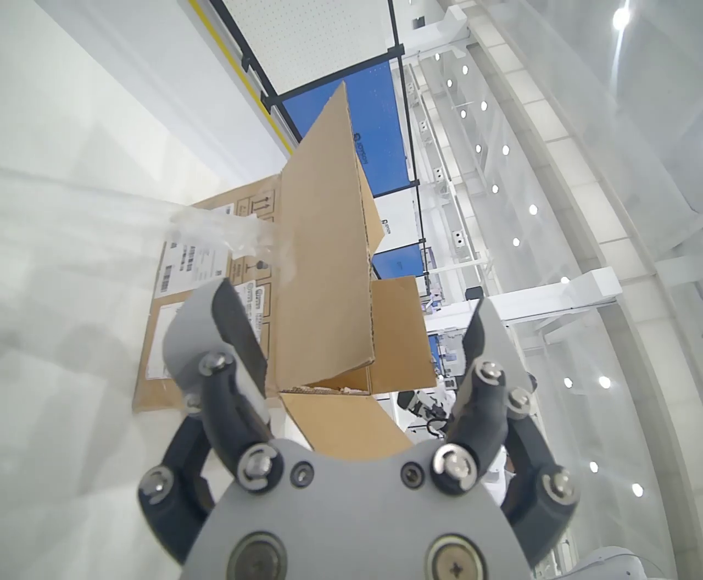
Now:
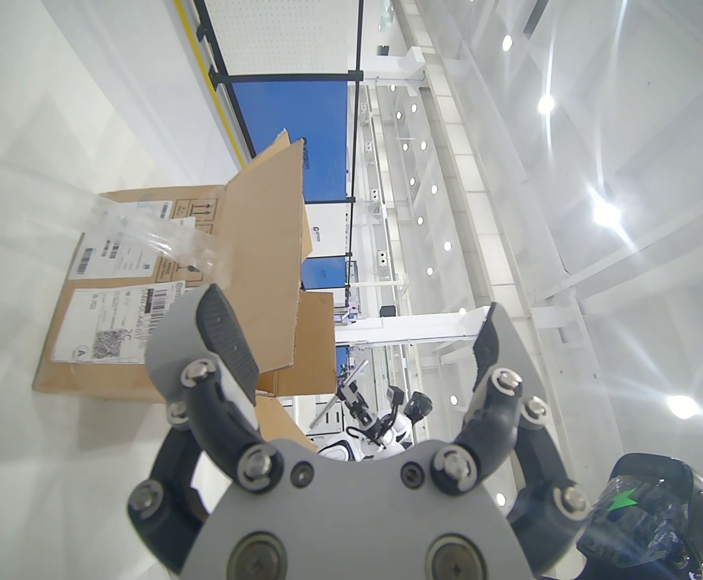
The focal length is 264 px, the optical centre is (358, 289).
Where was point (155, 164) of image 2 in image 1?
[219, 179]
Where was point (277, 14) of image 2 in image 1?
[307, 19]
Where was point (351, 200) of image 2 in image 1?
[415, 183]
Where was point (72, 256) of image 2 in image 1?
[156, 276]
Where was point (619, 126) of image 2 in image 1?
out of view
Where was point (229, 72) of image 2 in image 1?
[278, 92]
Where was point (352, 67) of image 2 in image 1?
[391, 43]
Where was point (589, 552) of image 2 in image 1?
out of view
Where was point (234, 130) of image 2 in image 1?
[291, 146]
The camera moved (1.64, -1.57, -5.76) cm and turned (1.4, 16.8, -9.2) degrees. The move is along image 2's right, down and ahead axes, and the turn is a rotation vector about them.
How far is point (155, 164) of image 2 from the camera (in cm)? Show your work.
Same point in image 1: (219, 179)
Lens distortion: too large to triangulate
Depth ≈ 41.4 cm
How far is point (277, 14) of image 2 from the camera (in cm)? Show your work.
Same point in image 1: (307, 19)
Lens distortion: too large to triangulate
Depth ≈ 162.7 cm
